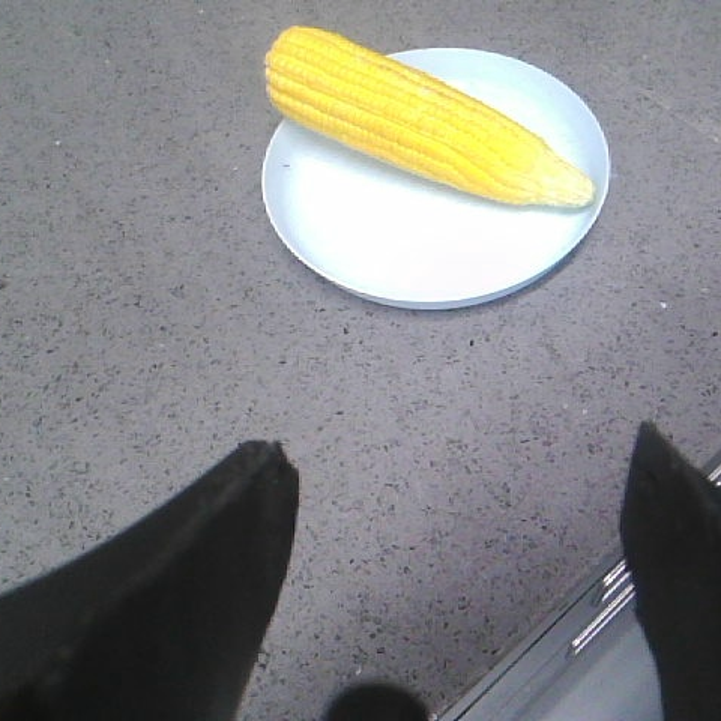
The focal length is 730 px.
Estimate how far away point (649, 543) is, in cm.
10.9
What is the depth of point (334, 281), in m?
0.349
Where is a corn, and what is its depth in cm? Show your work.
Position in the image: (362, 98)
Endpoints: (266, 57), (593, 198)
Apparent size = √((593 - 266)² + (198 - 57)²) = 356 px
Real size ≈ 18.2 cm
Distance = focal length × real size / apparent size = 730 × 18.2 / 356 = 37.3 cm
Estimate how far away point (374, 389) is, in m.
0.339
